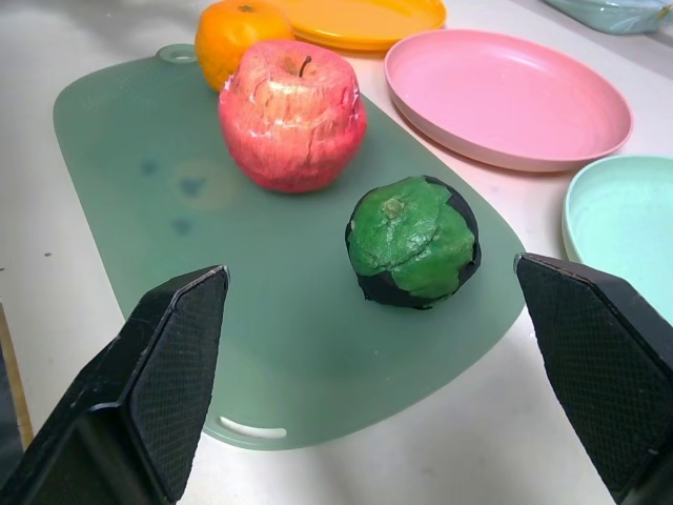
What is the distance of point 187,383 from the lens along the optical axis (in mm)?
74

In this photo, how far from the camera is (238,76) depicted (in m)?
0.205

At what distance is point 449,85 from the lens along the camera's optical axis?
355mm

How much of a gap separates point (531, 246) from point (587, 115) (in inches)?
6.40

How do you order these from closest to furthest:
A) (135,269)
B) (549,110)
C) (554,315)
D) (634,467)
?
(634,467) < (554,315) < (135,269) < (549,110)

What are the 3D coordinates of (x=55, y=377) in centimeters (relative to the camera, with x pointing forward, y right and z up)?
(16.3, -10.9, -5.0)

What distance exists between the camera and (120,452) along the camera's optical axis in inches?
2.27

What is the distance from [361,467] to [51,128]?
0.273 m

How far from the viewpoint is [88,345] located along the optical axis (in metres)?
0.173

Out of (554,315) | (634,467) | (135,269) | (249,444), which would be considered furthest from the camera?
(135,269)

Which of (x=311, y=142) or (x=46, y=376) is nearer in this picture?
(x=46, y=376)

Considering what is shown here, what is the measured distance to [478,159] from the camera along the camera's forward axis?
0.284 m

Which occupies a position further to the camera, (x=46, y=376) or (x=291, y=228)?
(x=291, y=228)

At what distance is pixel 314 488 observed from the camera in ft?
0.481

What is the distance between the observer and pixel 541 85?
0.367m

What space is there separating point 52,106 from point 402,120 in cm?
24.8

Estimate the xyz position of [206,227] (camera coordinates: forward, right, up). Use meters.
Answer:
(0.222, -0.067, 0.013)

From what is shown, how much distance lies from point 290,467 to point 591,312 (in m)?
0.120

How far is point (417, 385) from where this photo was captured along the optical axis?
0.177 metres

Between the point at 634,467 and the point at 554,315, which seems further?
the point at 554,315

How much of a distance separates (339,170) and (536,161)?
5.44 inches

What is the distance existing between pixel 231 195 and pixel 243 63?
0.072 metres

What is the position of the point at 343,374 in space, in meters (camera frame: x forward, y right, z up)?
(0.176, 0.005, -0.052)
